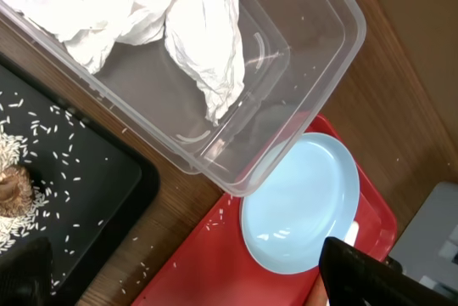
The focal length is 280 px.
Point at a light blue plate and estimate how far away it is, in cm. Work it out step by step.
Pixel: (302, 204)
Opposite edges: (255, 259), (351, 156)
Apparent size = √((351 - 255)² + (259 - 156)²) = 141 px
Physical size ≈ 18.4 cm
Distance = focal length × physical size / apparent size = 280 × 18.4 / 141 = 36.5 cm
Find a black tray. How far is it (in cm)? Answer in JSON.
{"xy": [103, 170], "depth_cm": 27.4}
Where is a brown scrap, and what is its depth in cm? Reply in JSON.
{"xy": [8, 189], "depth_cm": 22.6}
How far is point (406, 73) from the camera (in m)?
0.401
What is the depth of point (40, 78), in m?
0.244
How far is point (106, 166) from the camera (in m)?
0.274
